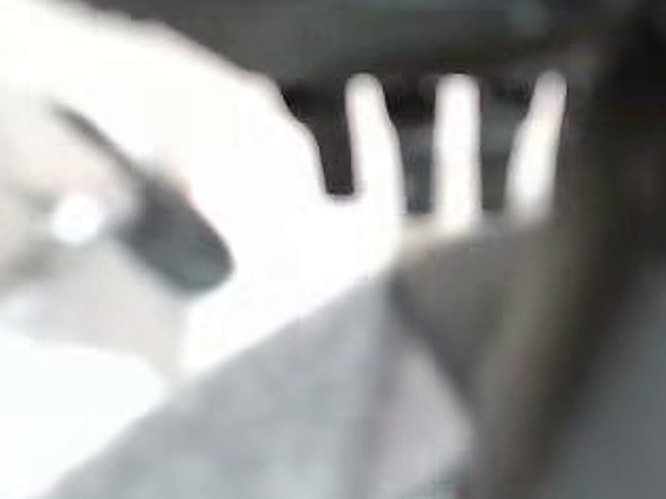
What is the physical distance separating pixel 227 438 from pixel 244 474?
0.030 m

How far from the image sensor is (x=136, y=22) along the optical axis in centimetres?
7.0

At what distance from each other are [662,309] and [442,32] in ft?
0.110

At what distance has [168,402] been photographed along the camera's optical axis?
0.482 metres

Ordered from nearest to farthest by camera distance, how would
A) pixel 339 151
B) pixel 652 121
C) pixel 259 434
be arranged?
1. pixel 652 121
2. pixel 339 151
3. pixel 259 434

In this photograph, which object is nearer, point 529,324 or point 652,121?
point 652,121

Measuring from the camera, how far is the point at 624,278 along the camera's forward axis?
0.056m

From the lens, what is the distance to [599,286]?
0.059m

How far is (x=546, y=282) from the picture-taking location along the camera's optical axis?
0.070m

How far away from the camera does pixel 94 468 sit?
47.6cm

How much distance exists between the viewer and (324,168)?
162mm

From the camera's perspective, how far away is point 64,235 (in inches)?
11.16

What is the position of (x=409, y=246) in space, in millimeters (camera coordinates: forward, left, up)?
(496, -59, 2)

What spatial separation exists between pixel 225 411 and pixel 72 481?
0.105 meters

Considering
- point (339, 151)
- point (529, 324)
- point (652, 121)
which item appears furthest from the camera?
point (339, 151)

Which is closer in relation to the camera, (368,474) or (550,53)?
(550,53)

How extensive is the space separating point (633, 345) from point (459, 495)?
0.049m

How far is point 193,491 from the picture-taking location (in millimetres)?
485

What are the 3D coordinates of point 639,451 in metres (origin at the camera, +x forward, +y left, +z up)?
(0.066, -0.034, -0.023)

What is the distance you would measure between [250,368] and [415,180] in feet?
1.090

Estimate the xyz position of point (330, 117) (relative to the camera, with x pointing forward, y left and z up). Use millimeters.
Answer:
(144, 0, 29)

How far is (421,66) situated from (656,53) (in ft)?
0.081

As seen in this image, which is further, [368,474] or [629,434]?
[368,474]
